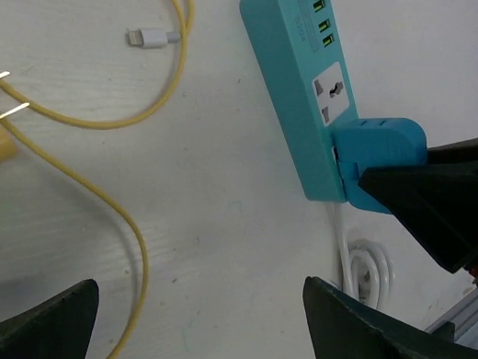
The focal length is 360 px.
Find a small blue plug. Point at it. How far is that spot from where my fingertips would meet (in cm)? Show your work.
Where the fingertips would meet: at (201, 283), depth ≈ 14.8 cm
Small blue plug: at (375, 142), depth ≈ 22.4 cm
Forward = object depth - fingertip depth = 22.4 - 14.8 = 7.6 cm
Right of the fingertips ≈ 10.5 cm
Down from the fingertips ≈ -7.6 cm
Distance = sqrt(forward^2 + right^2 + down^2) = sqrt(7.6^2 + 10.5^2 + (-7.6)^2) = 15.0 cm
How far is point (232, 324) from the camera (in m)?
0.260
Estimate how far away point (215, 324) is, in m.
0.250
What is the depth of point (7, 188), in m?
0.159
